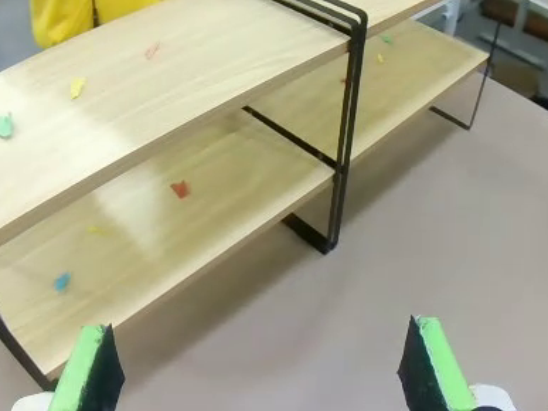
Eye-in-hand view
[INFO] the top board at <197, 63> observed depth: 17.3 inches.
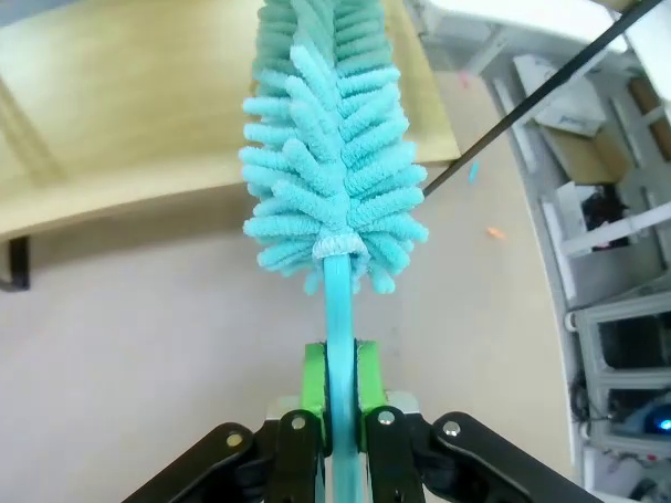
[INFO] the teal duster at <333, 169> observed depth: 5.3 inches.
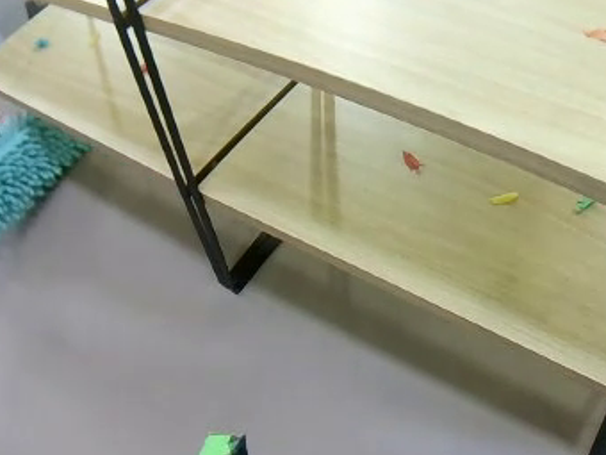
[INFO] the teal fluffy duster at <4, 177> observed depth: 28.1 inches.
